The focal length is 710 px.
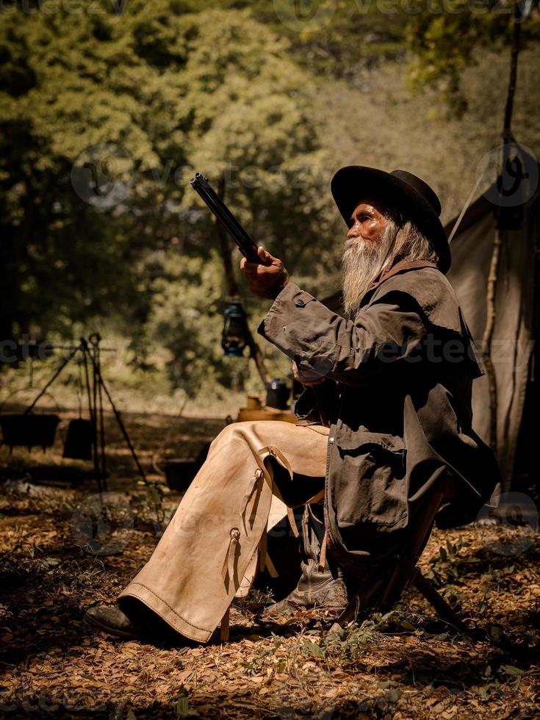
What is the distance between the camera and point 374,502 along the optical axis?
8.42 feet

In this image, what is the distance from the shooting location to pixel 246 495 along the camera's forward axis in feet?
8.79

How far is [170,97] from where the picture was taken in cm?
1733

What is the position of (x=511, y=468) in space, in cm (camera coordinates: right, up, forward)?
(189, -85, 559)

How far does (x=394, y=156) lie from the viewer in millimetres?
20859

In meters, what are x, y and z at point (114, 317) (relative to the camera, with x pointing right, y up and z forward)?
(-4.02, 1.09, 18.41)

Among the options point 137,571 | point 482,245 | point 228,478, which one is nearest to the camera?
point 228,478

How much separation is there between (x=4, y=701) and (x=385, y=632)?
1448 millimetres

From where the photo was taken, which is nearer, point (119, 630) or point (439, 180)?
point (119, 630)

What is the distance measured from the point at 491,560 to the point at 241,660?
7.03 ft

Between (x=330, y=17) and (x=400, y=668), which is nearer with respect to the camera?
(x=400, y=668)

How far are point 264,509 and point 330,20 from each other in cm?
2431

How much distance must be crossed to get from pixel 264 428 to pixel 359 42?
25124mm

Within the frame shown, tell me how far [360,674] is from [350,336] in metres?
1.20

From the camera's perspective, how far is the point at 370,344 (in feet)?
8.22

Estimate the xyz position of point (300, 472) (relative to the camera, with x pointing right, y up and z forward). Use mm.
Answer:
(117, -437, 2764)

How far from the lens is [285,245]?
19000 millimetres

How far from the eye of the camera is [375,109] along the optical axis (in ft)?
70.5

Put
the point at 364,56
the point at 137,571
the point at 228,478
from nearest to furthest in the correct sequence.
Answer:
the point at 228,478 → the point at 137,571 → the point at 364,56

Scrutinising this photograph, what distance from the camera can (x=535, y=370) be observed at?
6336mm

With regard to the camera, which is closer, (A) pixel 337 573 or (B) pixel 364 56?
(A) pixel 337 573

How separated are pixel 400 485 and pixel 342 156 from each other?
18774mm

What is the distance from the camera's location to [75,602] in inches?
122
